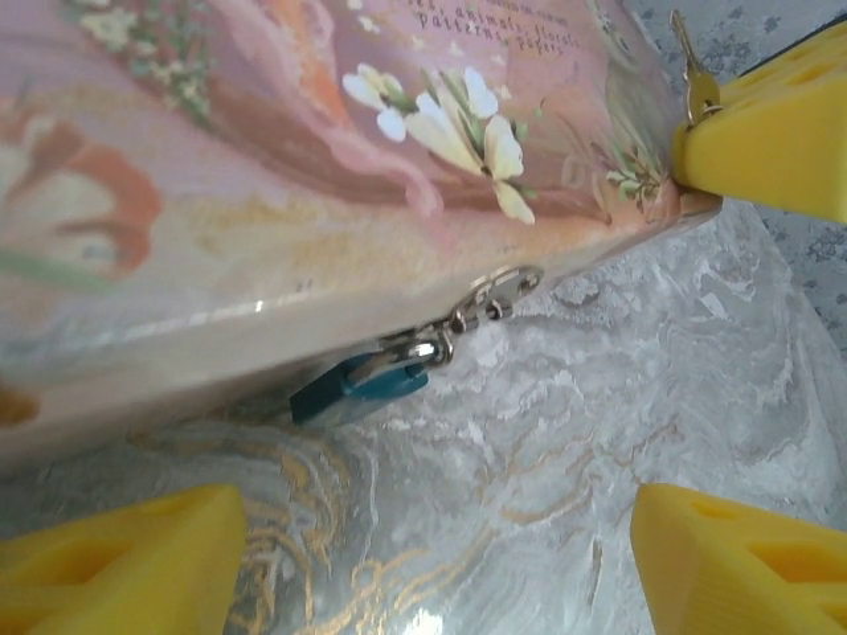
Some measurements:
**Question:** Name the horizontal side of the little silvery clasp at <492, 296>, as seen in the picture, where the gripper is.
**Answer:** left

**Question:** Relative to the padlock at <360, 385>, how far left/right, up/down and forward/back is the little silvery clasp at <492, 296>, using the camera's directions? (in cm) Positive means right and up and forward.
**Answer:** [2.7, 1.9, -1.7]

**Question:** Estimate from the photo: is the box at <265, 197> more than 10cm from the gripper's fingertips in a straight line? Write 1 for yes and 0 for no.
**Answer:** 0

**Question:** Pretend the robot grabs the key at <692, 62> and brings it to the padlock at <360, 385>. Does the gripper carry it left or right in the frame?
**Answer:** left

**Question:** Depth relative to the camera, the box at <265, 197> vs the key at <692, 62>: closer or farther?
**Answer:** closer

**Question:** Vertical direction only, in the image: which way is the key at <692, 62> from the box at <265, 197>, up or down?
**Answer:** up

